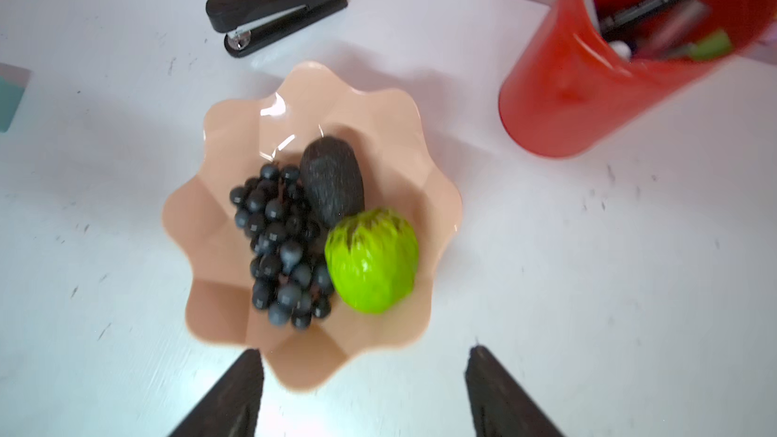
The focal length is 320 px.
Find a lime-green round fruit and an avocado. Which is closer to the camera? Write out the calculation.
Lime-green round fruit: at (372, 255), depth ≈ 21.7 cm
Avocado: at (331, 173), depth ≈ 27.1 cm
Comparison: 21.7 < 27.1
Closer: lime-green round fruit
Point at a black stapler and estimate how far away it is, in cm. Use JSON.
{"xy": [259, 11], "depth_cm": 33.6}
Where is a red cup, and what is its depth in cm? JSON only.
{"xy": [572, 93], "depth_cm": 21.9}
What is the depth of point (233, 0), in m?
0.324
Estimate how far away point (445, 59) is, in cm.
34.9
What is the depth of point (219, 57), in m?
0.382
